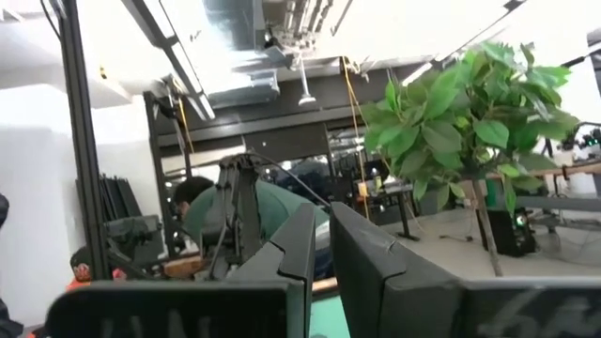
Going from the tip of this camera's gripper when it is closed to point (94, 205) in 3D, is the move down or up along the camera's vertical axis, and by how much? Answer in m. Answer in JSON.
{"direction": "down", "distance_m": 0.069}

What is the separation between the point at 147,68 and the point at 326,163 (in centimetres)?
277.9

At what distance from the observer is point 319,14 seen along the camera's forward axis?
3372 mm

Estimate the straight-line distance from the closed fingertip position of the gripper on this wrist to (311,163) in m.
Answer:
4.725

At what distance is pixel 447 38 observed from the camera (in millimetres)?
4037

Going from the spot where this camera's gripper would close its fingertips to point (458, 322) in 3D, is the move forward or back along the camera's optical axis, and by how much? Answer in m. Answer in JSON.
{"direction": "back", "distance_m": 0.072}

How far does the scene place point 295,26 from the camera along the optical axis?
3520mm

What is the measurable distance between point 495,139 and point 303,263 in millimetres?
302

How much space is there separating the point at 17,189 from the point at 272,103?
331.9cm

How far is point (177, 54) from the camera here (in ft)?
8.503

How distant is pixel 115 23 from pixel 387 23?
294.0cm

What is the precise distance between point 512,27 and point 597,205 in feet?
8.389

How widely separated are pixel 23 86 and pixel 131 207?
69.08 inches

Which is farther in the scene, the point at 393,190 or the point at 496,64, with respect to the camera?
the point at 393,190

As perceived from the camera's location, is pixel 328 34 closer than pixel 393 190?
Yes

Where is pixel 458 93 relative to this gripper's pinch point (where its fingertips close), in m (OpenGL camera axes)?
(0.144, 0.089, -0.184)

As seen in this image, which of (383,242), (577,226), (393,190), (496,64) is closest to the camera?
(383,242)

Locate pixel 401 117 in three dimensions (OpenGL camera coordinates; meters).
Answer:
(0.110, 0.052, -0.324)

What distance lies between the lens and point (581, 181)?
2739 mm

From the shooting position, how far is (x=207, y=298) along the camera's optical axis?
3.4 cm

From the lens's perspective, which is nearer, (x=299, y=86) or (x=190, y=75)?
(x=190, y=75)

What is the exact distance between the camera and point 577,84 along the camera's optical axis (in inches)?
139.21

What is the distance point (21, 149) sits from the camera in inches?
129.55

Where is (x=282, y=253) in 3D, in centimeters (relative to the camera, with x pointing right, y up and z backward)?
(-0.4, -1.9, -6.9)

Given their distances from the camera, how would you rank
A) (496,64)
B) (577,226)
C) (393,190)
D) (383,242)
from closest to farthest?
(383,242) → (496,64) → (577,226) → (393,190)

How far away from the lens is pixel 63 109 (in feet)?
11.185

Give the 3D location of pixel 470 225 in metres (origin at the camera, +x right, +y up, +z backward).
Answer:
(2.386, -0.825, -4.213)
